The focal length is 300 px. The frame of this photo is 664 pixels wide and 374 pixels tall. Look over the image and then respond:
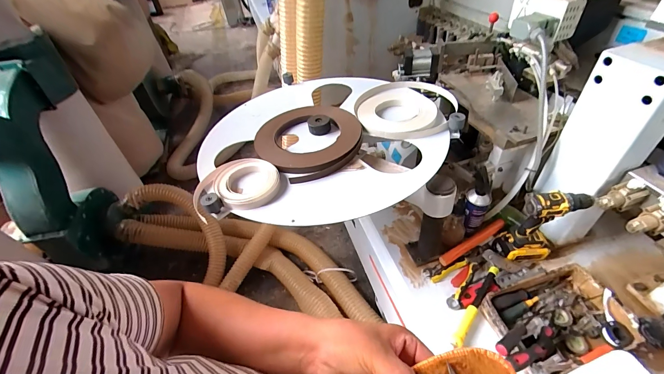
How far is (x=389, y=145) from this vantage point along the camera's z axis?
126.2 cm

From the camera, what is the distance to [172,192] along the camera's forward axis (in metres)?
1.563

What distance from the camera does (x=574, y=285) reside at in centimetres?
84.7

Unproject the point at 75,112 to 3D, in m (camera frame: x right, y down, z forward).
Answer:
(-1.263, -0.367, 1.480)

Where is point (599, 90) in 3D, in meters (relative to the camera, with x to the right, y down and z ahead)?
(0.613, -0.222, 0.690)

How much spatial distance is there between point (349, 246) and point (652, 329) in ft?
4.510

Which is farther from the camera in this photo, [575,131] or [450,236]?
[450,236]

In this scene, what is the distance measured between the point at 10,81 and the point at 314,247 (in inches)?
58.42

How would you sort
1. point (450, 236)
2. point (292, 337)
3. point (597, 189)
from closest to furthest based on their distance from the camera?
1. point (292, 337)
2. point (597, 189)
3. point (450, 236)

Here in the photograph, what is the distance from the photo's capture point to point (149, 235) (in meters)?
1.549

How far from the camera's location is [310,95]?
1171 millimetres

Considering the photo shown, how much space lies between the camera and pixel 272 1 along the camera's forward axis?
2427 mm

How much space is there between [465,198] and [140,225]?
59.80 inches

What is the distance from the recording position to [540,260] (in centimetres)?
92.1

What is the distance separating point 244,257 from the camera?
173.4 cm

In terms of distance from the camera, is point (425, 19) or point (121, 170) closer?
point (425, 19)

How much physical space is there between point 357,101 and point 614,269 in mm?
919

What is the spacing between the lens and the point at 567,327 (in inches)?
29.38

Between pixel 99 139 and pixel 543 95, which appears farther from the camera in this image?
pixel 99 139

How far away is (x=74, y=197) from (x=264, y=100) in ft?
3.378

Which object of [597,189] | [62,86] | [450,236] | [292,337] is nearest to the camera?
[292,337]

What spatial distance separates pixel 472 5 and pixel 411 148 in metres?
0.694

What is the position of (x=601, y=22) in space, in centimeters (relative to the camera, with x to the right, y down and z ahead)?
(70.7, -43.2, 79.0)
